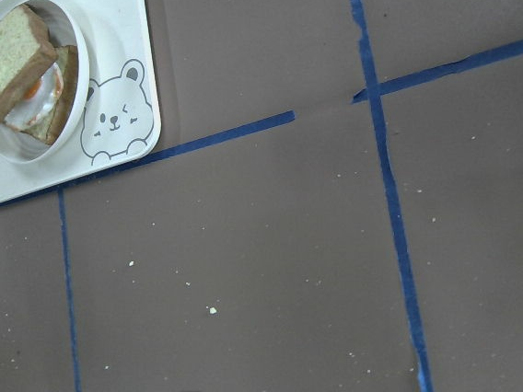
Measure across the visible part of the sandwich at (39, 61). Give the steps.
Real span ≈ 14.4 cm
Endpoints: (39, 17), (39, 140)
Span in the image = 140 - 17 = 123 px
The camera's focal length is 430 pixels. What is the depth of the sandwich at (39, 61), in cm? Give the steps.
Depth = focal length × real span / span in the image = 430 × 14.4 / 123 = 50.3 cm
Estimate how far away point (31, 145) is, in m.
0.52
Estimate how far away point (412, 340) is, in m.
0.32
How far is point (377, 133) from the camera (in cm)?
34.0
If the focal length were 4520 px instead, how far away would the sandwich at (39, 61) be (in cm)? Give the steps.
Depth = focal length × real span / span in the image = 4520 × 14.4 / 123 = 529.2 cm
